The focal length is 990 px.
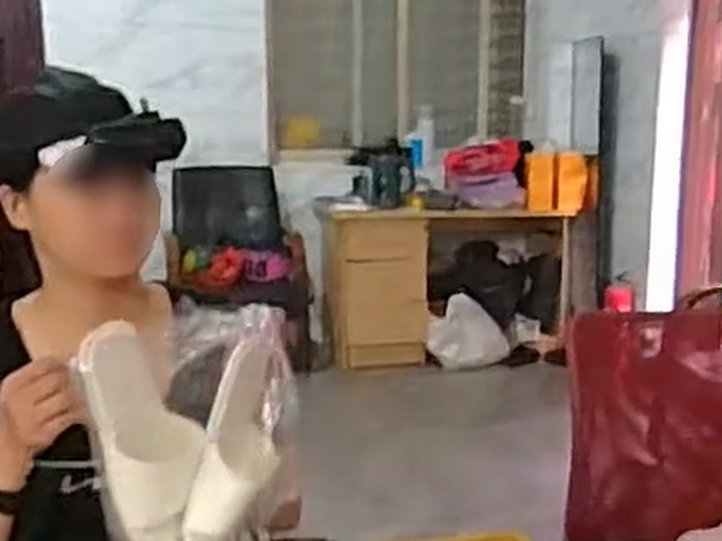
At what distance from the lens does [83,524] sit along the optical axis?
1.253 m

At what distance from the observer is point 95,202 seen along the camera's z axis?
3.885 ft

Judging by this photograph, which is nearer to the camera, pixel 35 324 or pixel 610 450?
pixel 35 324

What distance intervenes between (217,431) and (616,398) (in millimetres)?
1115

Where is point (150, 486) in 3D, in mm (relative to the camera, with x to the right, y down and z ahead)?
(-225, 236, 1101)

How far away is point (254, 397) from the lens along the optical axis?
1126mm

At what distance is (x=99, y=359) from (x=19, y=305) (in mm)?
282

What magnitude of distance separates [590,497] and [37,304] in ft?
3.670

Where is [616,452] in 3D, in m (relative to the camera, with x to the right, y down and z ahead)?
(0.503, 0.358, 1.893)

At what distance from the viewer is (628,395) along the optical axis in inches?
79.84

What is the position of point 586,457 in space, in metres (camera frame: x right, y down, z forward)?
(0.443, 0.366, 1.891)

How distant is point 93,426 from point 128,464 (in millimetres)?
63

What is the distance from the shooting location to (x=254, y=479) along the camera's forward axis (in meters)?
1.129

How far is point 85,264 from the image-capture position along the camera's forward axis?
120.7 centimetres

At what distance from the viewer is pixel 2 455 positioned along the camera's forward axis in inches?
42.65

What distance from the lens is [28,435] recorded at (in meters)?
1.037

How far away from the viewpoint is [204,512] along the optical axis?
1109 millimetres

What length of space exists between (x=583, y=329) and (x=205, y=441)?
3.640ft

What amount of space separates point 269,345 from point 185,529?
22.4 centimetres
